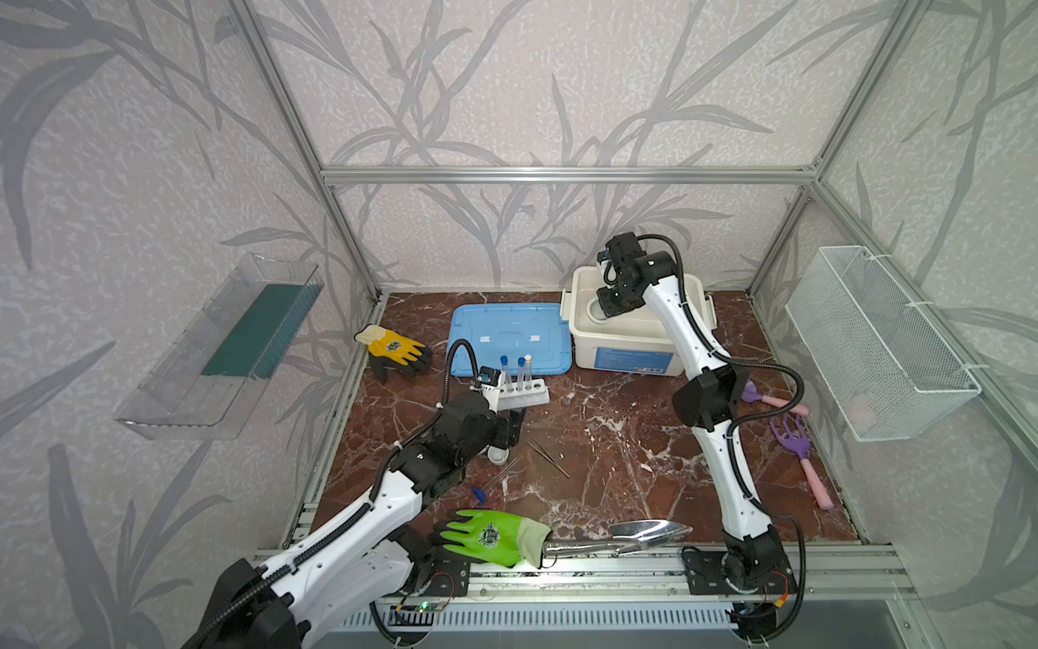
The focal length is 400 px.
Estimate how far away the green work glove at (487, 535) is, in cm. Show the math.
Edge pixels: (432, 523), (542, 547)
Real size ≈ 22.9 cm
Size in the image = sqrt((542 - 432)^2 + (547 - 523)^2) = 113 px
Distance = focal length * real size / size in the image = 400 * 22.9 / 113 = 81.1 cm
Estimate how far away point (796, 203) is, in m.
1.034
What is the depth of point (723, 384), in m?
0.687
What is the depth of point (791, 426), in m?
0.961
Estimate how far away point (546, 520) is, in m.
0.826
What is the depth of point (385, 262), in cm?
120.6
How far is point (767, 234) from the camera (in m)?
1.139
